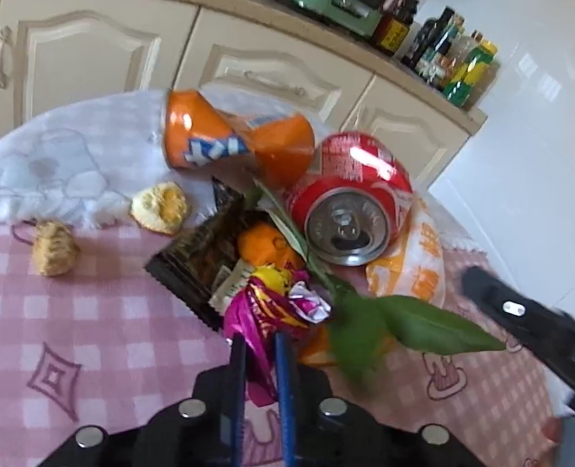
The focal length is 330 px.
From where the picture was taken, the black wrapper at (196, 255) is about 6.2in away.
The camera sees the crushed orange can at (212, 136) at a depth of 7.1in.
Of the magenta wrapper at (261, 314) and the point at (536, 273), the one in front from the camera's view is the magenta wrapper at (261, 314).
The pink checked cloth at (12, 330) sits 4.0in from the camera.
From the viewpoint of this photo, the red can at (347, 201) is 7.4in away.
